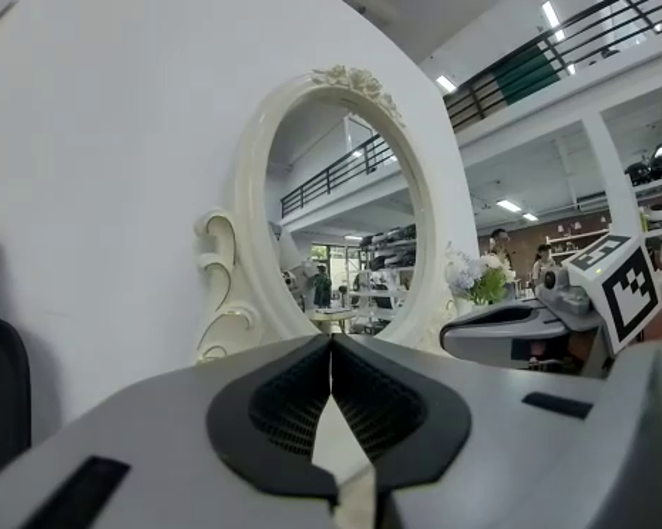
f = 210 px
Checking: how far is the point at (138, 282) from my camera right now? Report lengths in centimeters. 23.2 cm.
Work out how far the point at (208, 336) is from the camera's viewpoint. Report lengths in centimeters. 26.0 cm.
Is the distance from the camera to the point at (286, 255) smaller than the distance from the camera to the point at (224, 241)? No.
